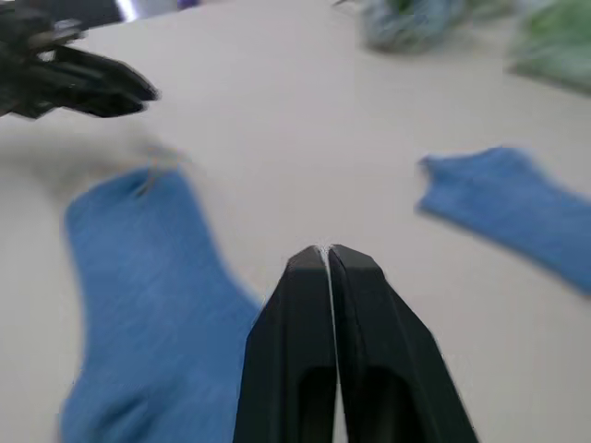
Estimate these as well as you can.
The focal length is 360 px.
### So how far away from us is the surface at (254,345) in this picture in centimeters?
6.6 cm.

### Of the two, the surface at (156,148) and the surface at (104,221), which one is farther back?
The surface at (156,148).

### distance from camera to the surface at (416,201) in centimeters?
22.4 cm.

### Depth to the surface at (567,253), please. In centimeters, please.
19.2 cm.

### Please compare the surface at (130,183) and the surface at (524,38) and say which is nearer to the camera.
The surface at (130,183).

